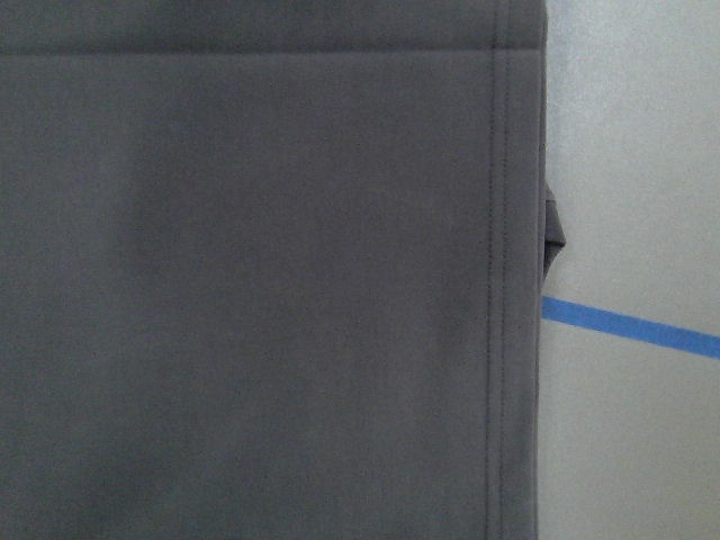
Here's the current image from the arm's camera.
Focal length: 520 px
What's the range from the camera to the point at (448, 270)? 23.0 cm
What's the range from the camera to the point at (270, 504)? 22.9 cm
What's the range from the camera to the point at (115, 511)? 22.9 cm
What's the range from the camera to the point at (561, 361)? 23.3 cm
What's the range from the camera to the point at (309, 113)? 23.2 cm
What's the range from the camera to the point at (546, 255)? 23.1 cm
